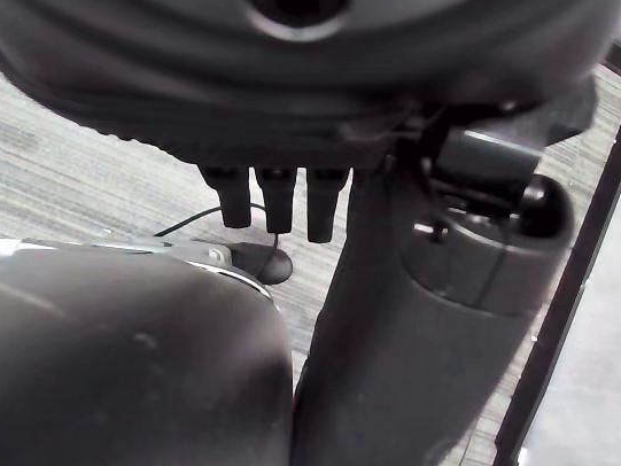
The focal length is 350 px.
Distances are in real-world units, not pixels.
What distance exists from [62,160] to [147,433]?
26.57 inches

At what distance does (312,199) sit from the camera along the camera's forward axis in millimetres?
143

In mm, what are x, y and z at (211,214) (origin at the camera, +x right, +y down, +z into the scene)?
(-176, -33, 613)

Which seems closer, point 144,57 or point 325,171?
point 144,57

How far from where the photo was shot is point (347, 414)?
0.260 feet

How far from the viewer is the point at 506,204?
0.177 ft

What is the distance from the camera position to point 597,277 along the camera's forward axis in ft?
2.130

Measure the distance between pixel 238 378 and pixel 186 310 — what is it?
2.1 centimetres

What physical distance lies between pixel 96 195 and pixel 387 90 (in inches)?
26.11

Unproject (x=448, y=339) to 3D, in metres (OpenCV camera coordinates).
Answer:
(0.025, 0.019, 0.061)

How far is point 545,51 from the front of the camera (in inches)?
1.67

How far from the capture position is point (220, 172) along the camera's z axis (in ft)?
0.388

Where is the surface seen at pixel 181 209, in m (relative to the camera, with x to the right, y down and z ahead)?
(-0.227, -0.041, 0.609)

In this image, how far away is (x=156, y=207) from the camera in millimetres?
604

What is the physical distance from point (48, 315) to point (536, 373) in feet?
2.679

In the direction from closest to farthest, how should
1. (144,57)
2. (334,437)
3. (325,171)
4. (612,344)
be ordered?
(144,57), (334,437), (325,171), (612,344)

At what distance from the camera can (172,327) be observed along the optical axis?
0.080 metres

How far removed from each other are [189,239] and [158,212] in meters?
0.069

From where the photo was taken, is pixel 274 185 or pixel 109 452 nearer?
pixel 109 452

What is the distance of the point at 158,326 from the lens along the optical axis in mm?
79

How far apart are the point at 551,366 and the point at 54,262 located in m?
0.829

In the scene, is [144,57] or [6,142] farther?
[6,142]

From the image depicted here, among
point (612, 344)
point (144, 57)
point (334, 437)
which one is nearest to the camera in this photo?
point (144, 57)
